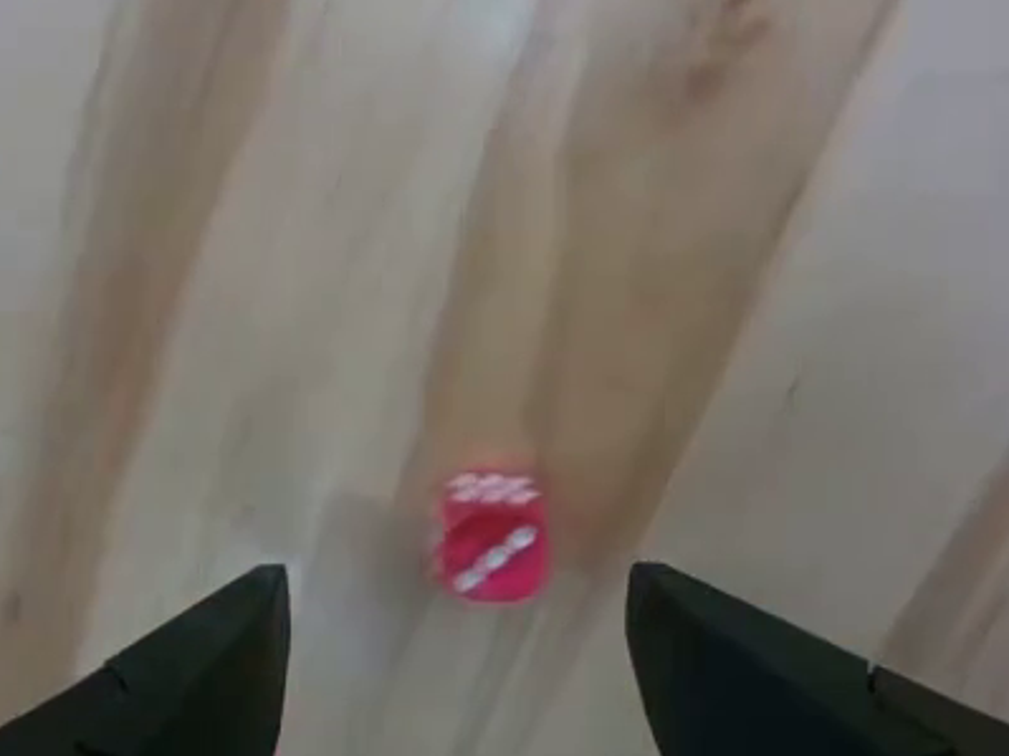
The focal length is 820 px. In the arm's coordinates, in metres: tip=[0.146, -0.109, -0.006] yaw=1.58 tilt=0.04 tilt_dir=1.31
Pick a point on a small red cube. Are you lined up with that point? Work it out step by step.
Small red cube: at (496, 534)
Where the gripper would land: (461, 580)
Gap right in the image ≈ 0.004 m
Gap up in the image ≈ 0.006 m
Image right, in the arm's axes = (cos(yaw), sin(yaw)) = (cos(1.58), sin(1.58)) = (-0.009, 1.000)
Image up, in the arm's axes = (-sin(yaw), cos(yaw)) = (-1.000, -0.009)
Move = gap right · image right + gap up · image up = 0.004 · (-0.009, 1.000) + 0.006 · (-1.000, -0.009) = (-0.006, 0.004) m
Target = tip + move = (0.146, -0.109) + (-0.006, 0.004) = (0.140, -0.105) m
Distance to move = √((-0.006)² + 0.004²) = 0.007 m
Lined up (within 0.02 m)? 0.007 < 0.02, so yes
